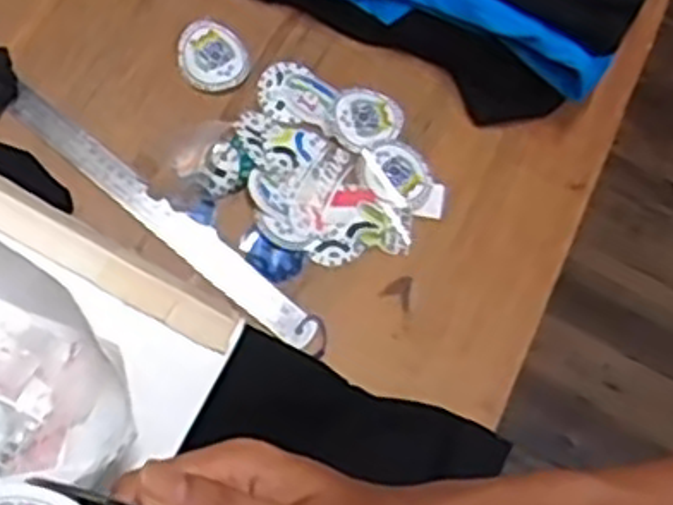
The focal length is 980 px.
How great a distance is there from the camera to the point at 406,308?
2.571ft

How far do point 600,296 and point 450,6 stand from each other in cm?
101.2

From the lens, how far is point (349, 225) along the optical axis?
2.604ft

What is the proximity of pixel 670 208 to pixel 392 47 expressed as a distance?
3.554ft

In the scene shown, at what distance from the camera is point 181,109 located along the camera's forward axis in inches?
30.95

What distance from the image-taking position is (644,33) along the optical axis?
0.911m

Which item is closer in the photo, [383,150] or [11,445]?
[11,445]

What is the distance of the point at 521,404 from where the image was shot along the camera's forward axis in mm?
1608

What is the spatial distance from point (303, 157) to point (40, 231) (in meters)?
0.272

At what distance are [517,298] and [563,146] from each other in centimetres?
14.5

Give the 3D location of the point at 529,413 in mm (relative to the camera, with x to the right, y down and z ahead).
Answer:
(303, 255, 1610)

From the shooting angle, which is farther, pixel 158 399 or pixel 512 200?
pixel 512 200

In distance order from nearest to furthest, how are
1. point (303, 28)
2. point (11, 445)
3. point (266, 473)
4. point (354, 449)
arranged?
point (266, 473) < point (11, 445) < point (354, 449) < point (303, 28)

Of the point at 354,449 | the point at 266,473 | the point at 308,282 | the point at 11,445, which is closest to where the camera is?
the point at 266,473

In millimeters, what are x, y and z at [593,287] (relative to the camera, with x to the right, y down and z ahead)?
(427, 59, 1717)

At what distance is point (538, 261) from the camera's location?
831 mm

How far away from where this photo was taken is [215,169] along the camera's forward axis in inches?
30.50

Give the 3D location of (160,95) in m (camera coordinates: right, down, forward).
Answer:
(-0.144, -0.129, 0.790)

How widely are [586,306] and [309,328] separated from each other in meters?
1.038

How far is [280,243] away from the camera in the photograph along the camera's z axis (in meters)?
0.782

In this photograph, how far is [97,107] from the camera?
77.9 centimetres

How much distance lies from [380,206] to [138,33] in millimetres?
247

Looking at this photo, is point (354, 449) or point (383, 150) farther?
point (383, 150)
